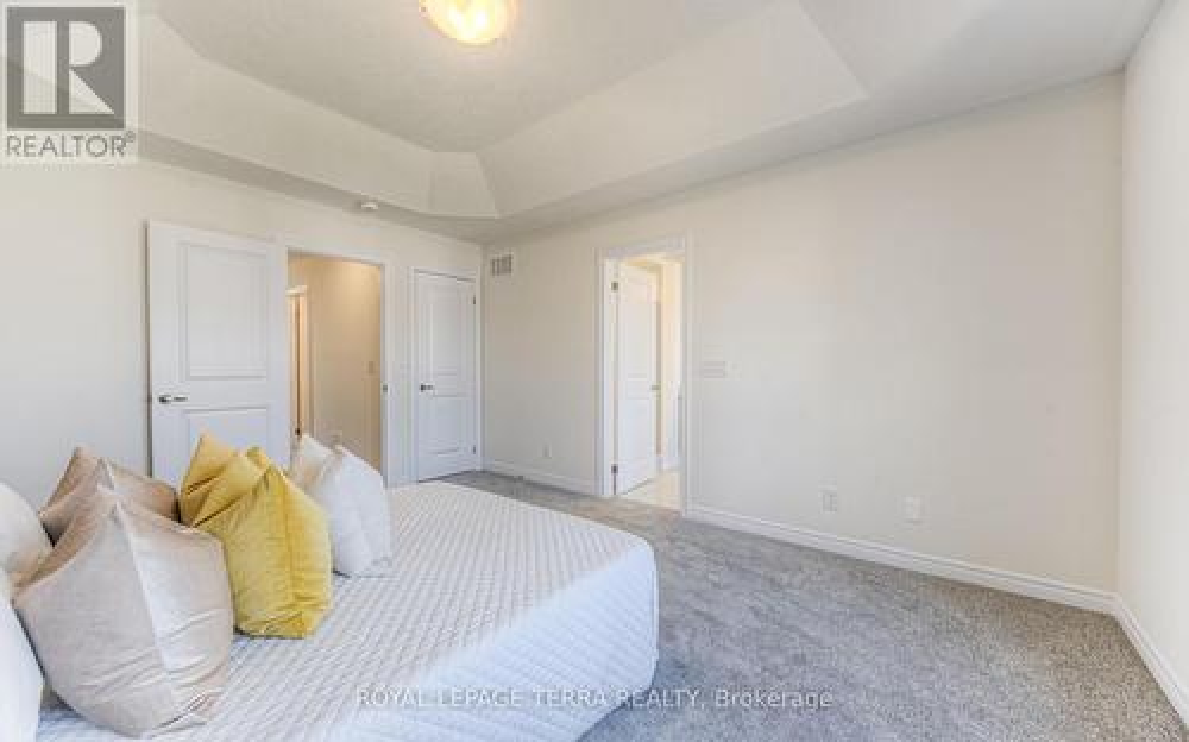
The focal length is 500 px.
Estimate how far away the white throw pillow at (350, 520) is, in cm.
151.6
